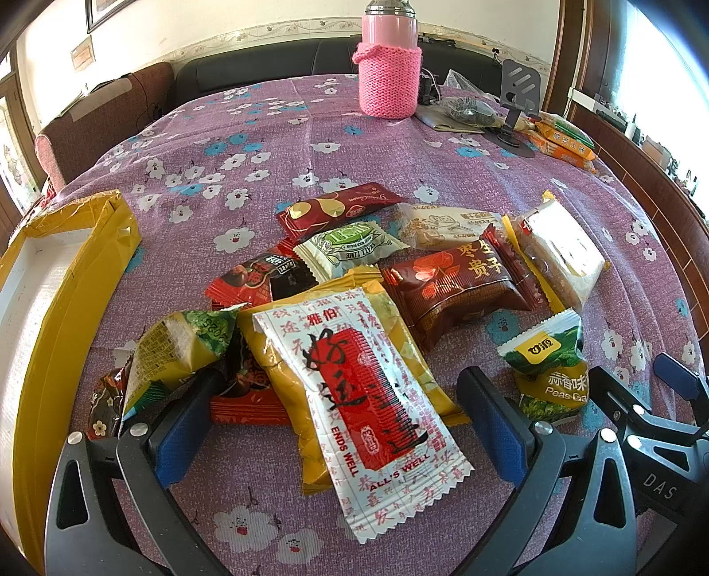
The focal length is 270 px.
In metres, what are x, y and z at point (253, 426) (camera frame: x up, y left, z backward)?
(-0.055, 0.036, -0.097)

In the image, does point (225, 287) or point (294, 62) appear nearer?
point (225, 287)

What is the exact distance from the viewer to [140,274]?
0.471ft

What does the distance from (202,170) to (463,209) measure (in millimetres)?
226

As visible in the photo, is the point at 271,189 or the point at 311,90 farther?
the point at 311,90

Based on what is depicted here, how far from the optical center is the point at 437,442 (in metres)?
0.063

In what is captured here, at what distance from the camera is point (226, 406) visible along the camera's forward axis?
0.306 ft

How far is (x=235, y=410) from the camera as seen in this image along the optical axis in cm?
9.3

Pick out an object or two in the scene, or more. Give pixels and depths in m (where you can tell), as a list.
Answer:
- yellow box (67, 319)
- comb packet (355, 390): 0.066 m
- table (337, 133): 0.243 m

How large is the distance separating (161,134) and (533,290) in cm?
49.6

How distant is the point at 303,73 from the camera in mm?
992

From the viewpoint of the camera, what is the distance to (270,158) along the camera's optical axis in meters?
0.214

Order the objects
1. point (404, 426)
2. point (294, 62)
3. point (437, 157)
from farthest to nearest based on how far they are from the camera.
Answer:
point (294, 62) → point (437, 157) → point (404, 426)

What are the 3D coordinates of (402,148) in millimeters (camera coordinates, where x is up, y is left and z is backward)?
(133, -57, -226)

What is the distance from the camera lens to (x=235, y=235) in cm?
16.1

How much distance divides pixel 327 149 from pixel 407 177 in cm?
7.7

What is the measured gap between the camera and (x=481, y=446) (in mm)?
90

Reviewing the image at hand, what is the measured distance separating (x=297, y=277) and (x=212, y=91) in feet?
5.001
